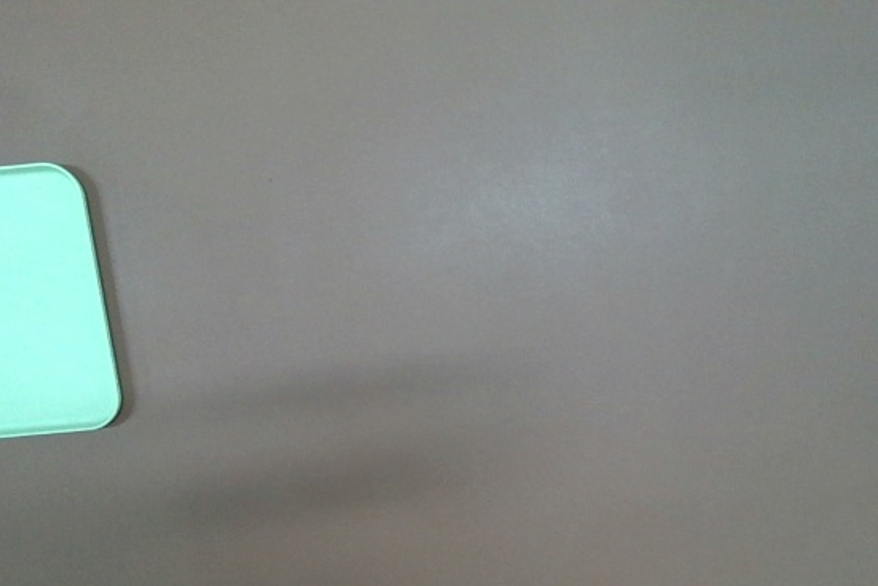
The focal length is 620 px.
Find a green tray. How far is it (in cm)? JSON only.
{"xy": [21, 344], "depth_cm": 62.6}
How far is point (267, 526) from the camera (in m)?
0.66
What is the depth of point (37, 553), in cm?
66.8
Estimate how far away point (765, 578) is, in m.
0.66
